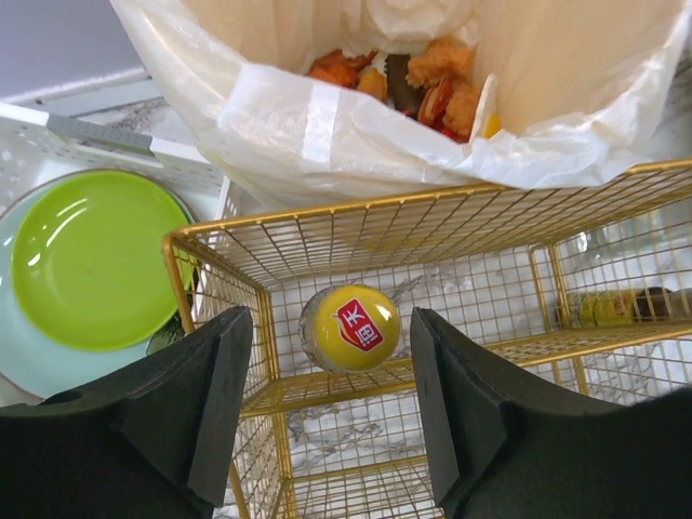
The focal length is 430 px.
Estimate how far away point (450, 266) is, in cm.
39.5
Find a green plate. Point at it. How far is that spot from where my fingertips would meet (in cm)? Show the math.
Where the fingertips would meet: pixel (330, 318), depth ≈ 14.9 cm
Green plate: pixel (88, 269), depth ≈ 36.0 cm
Forward = object depth − fingertip depth = 36.0 − 14.9 = 21.1 cm
Right of the fingertips ≈ -21.7 cm
Down from the fingertips ≈ -1.5 cm
Distance = √(forward² + right² + down²) = √(21.1² + (-21.7)² + (-1.5)²) = 30.3 cm
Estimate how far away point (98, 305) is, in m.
0.357
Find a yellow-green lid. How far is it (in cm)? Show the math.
Pixel: (357, 327)
Edges: (314, 328), (399, 328)
Size in pixels = 399 − 314 = 85 px
True size ≈ 3.2 cm
Depth = focal length × true size / size in pixels = 430 × 3.2 / 85 = 16.2 cm
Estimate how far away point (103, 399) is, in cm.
7.1
